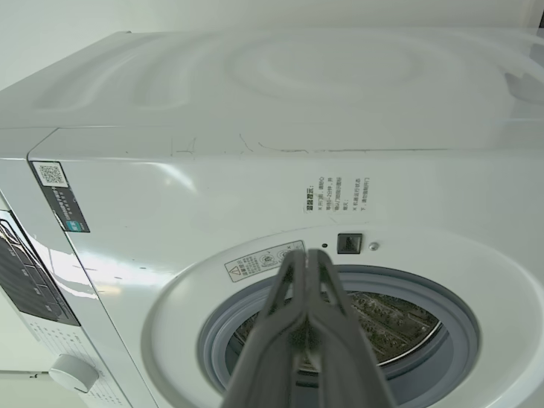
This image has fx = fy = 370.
Edge to edge, how wide is the warning sticker @ <336, 193>, in mm?
31

How long would the warning sticker @ <336, 193> be if I held it up to a ruler, in mm?
49

